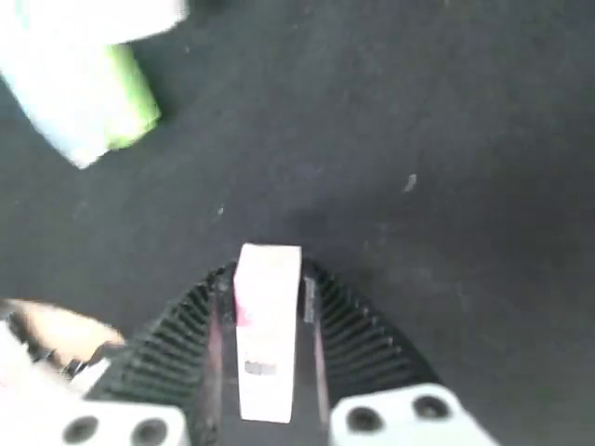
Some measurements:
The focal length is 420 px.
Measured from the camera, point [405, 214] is 0.130 meters away.
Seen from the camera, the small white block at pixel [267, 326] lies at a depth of 0.126 meters.
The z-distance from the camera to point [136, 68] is 0.119 meters.
